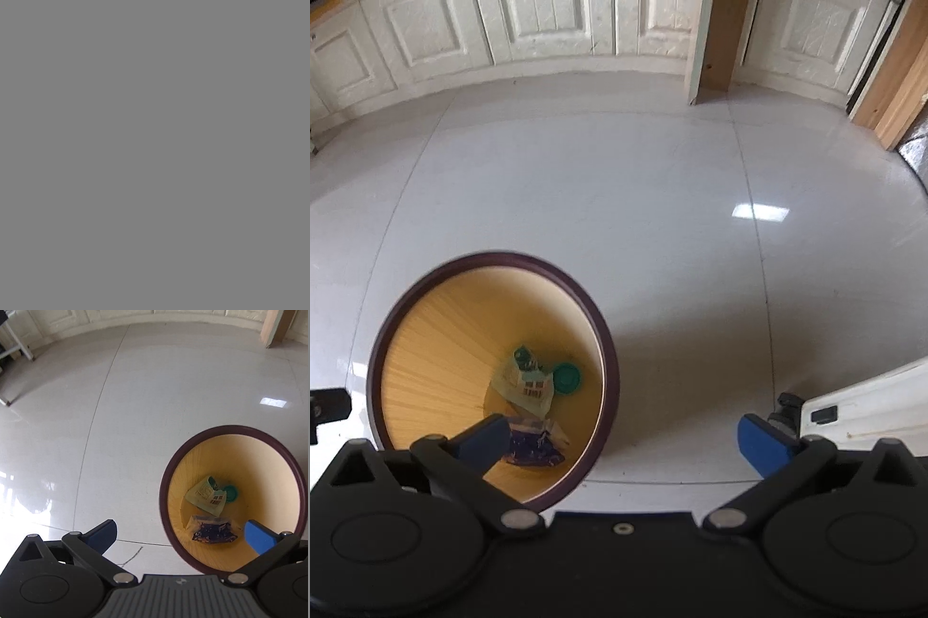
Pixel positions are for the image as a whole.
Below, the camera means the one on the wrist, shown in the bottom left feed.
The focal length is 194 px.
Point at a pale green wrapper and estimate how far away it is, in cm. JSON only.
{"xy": [205, 495], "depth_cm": 49.2}
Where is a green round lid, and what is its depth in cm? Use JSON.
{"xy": [231, 493], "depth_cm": 52.0}
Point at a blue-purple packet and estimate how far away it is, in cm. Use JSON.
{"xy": [213, 530], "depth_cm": 46.8}
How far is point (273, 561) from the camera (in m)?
0.070
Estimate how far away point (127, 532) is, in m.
0.513
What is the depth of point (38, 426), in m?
0.612
